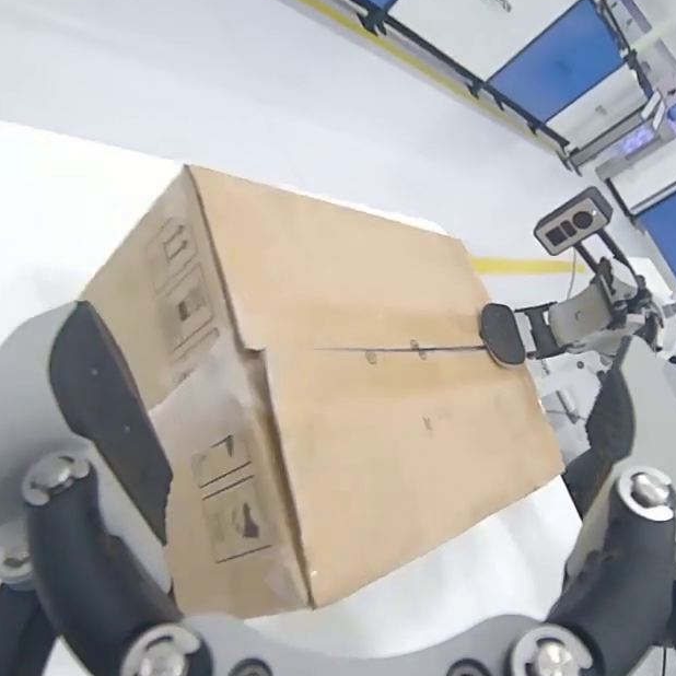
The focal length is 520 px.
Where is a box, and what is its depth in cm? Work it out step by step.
Position in the image: (327, 399)
Endpoints: (263, 186), (383, 574)
Size in pixels = √((383 − 263)² + (574 − 186)²) = 406 px
Physical size ≈ 23.4 cm
Depth = focal length × physical size / size in pixels = 520 × 23.4 / 406 = 30.0 cm
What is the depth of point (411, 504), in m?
0.29
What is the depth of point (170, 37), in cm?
168.9
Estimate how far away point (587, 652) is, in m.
0.06
